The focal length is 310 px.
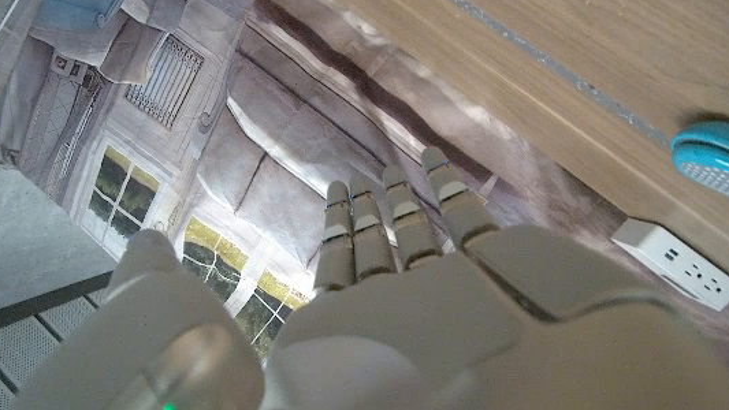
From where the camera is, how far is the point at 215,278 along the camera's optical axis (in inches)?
29.63

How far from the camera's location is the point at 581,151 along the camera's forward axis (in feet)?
1.458

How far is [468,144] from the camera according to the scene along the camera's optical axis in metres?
0.607

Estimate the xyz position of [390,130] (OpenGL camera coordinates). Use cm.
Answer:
(5.0, 13.6, -61.2)

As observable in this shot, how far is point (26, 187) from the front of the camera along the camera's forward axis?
0.982 m

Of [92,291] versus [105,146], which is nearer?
[105,146]

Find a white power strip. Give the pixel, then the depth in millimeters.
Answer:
(683,265), 481 millimeters

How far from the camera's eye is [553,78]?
0.336 metres

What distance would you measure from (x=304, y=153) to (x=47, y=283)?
5.088 feet

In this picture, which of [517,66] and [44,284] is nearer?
[517,66]

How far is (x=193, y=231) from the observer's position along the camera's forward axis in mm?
666

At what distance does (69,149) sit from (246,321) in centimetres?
66.2

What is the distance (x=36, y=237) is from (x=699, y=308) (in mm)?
1923

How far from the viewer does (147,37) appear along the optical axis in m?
0.718

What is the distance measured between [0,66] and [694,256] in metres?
1.502

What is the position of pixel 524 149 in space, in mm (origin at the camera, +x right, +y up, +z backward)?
(292, 93, -580)

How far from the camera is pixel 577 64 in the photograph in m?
0.289
